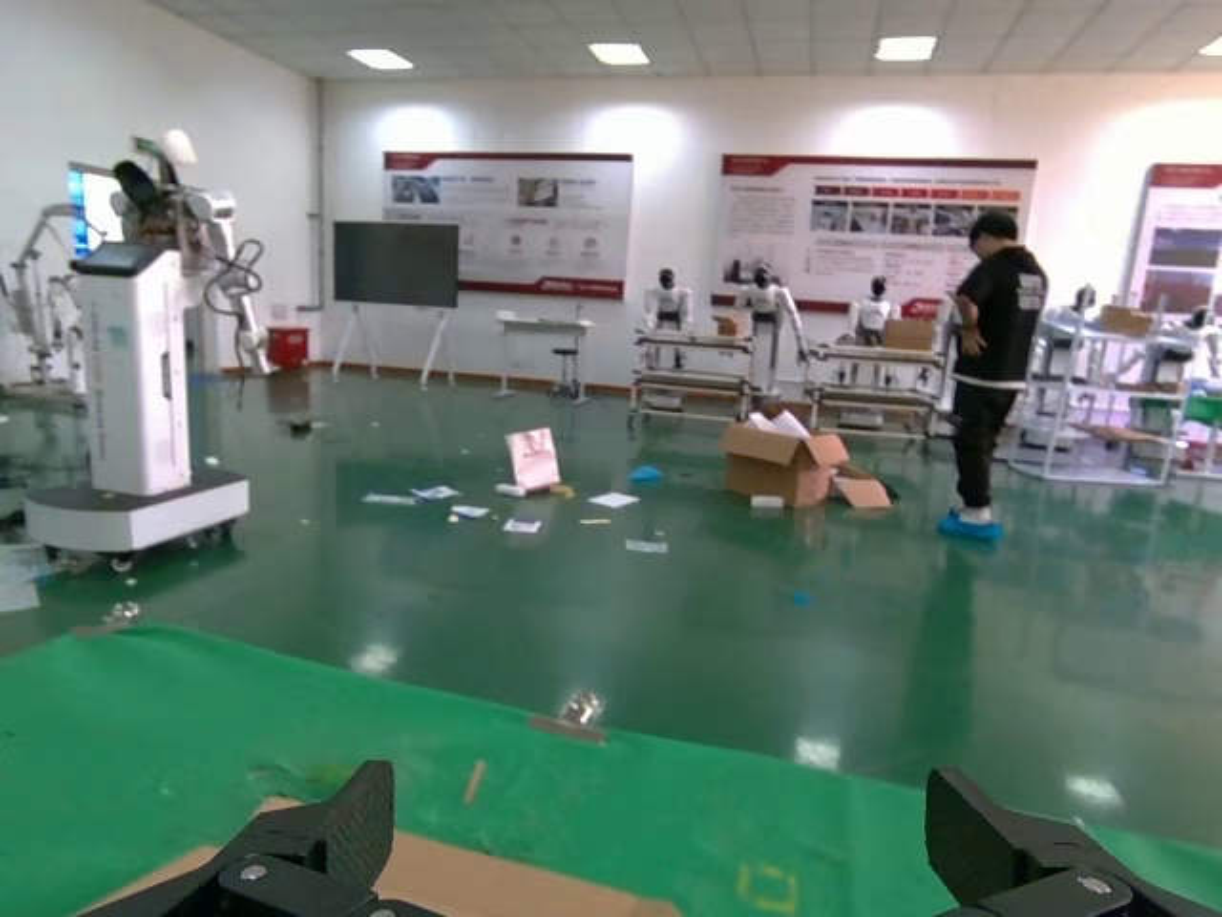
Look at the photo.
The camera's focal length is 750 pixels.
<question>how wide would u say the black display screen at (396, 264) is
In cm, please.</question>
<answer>About 81.2 cm.</answer>
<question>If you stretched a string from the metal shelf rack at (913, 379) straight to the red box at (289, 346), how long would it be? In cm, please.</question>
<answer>It comes to 621.3 cm.</answer>
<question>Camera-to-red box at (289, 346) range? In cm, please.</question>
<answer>The red box at (289, 346) sits about 767.4 cm away.</answer>
